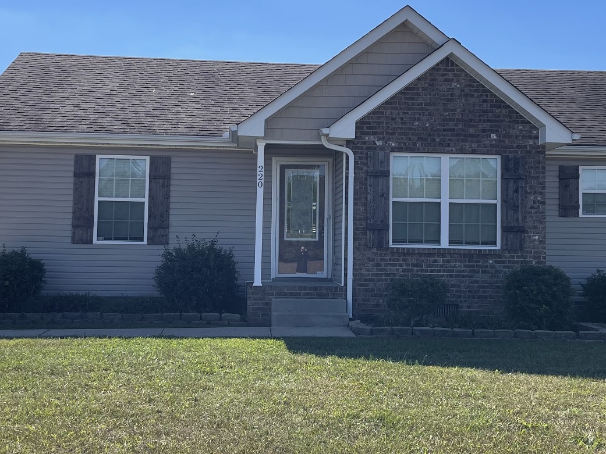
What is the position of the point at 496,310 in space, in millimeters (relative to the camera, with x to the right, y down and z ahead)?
(3067, 1311, 12927)

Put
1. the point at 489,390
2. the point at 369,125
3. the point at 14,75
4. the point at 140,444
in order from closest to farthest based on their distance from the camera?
the point at 140,444, the point at 489,390, the point at 369,125, the point at 14,75

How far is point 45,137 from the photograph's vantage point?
47.0 feet

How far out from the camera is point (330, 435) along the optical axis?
588 centimetres

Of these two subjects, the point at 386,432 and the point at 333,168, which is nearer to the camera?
the point at 386,432

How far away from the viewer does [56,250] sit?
14.7m

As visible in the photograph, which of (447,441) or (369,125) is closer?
(447,441)

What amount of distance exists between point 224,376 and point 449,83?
22.7ft

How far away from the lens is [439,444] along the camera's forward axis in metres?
5.67

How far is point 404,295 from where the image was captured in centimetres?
1259

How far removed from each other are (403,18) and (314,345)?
5.97 meters

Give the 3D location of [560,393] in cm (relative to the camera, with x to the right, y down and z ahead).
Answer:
(237, 153, 754)

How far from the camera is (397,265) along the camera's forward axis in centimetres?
1295

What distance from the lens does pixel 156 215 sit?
48.5ft

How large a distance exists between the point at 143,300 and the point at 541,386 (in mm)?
8321

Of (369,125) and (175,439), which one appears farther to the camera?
(369,125)

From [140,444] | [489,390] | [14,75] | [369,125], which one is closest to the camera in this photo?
[140,444]

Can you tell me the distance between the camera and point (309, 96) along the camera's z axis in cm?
1340

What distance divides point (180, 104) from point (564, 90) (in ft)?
27.0

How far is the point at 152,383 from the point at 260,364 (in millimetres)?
1570

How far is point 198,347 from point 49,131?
19.9ft

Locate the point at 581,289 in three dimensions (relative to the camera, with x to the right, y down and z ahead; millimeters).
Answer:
(5102, 1130, 14865)

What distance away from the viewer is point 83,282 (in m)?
14.8
